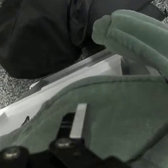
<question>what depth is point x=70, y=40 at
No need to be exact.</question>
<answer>0.75 meters.</answer>
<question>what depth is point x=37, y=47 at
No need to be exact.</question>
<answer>0.78 meters.</answer>
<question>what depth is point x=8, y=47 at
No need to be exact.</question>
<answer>0.81 meters.</answer>
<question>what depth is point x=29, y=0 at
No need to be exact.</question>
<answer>0.69 meters.</answer>
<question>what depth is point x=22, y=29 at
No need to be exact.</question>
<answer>0.73 meters.</answer>
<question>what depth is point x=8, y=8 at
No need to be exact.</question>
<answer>0.82 meters.</answer>
